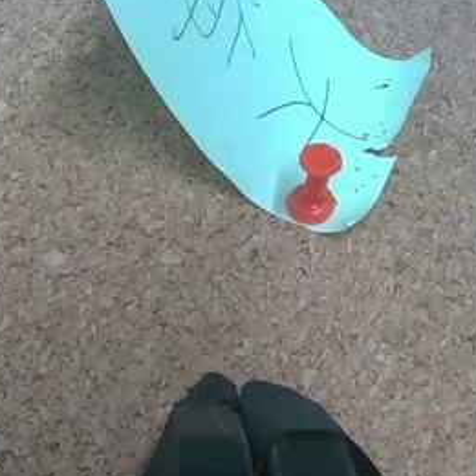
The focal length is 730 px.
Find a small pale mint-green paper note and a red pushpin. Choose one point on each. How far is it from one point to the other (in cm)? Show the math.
Small pale mint-green paper note: pixel (249, 61), depth ~ 13.4 cm
Red pushpin: pixel (312, 204), depth ~ 12.3 cm
Difference in the image plane ~ 3.0 cm
Depth difference = 13.4 - 12.3 = 1.1 cm
Straight-line distance = sqrt(difference in the image plane**2 + depth difference**2) = sqrt(3.0**2 + 1.1**2) = 3.2 cm
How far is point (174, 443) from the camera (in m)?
0.081
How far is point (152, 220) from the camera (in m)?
0.123
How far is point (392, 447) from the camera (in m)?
0.105
